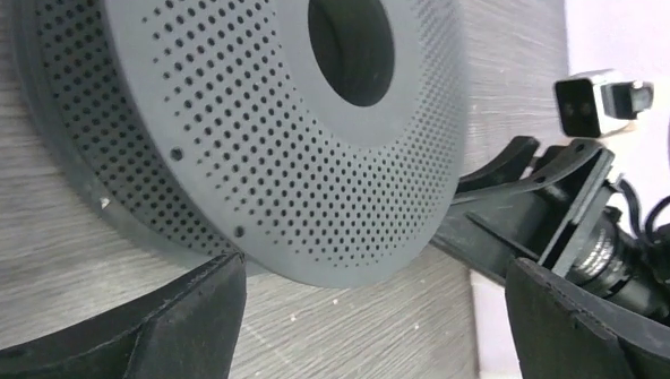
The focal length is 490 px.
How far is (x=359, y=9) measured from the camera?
21.2cm

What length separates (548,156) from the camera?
315 millimetres

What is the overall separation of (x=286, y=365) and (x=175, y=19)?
6.88 inches

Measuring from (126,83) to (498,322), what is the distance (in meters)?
0.361

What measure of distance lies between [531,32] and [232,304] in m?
0.571

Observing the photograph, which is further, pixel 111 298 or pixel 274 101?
pixel 111 298

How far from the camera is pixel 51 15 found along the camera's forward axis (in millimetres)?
164

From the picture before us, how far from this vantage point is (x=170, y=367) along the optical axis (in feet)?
0.324

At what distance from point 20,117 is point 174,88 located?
63 millimetres

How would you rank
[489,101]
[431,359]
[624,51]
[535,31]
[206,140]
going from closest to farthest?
[206,140]
[431,359]
[489,101]
[535,31]
[624,51]

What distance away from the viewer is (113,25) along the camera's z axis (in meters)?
0.132

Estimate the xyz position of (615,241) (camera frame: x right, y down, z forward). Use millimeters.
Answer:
(176, 33, 291)

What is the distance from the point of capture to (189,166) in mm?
142

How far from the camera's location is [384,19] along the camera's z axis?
212mm

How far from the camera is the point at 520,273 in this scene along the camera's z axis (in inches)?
5.07

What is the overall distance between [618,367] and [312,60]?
13.7 cm

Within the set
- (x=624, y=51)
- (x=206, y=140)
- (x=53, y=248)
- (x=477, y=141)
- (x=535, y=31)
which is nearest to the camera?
(x=206, y=140)

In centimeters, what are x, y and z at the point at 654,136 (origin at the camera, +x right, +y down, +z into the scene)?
(47.8, -8.0, 68.8)

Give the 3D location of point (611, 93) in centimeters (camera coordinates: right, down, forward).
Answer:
(17.4, -6.1, 29.2)

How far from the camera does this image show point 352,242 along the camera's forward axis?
189 millimetres

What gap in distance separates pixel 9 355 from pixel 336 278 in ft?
0.387

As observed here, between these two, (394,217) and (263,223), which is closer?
(263,223)

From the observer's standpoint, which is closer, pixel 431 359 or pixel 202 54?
pixel 202 54
